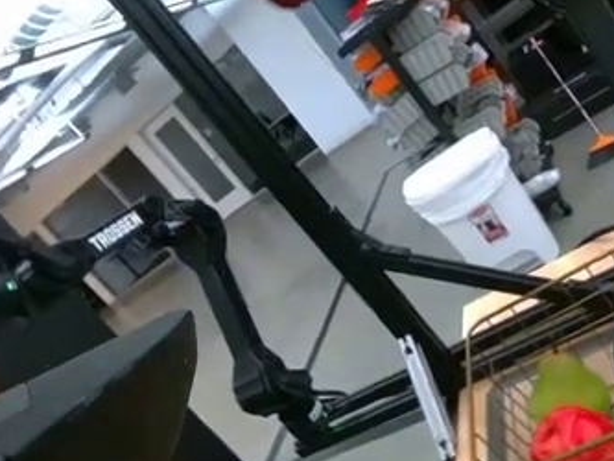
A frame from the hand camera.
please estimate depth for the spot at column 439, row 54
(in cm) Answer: About 253.8 cm
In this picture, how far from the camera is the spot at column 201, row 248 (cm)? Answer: About 78.5 cm
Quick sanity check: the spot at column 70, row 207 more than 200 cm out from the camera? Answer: Yes
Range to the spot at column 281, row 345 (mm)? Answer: About 3631 mm
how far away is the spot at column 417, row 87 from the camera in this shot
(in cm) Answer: About 256.0 cm
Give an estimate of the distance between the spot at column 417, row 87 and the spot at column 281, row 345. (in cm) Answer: About 181.2 cm
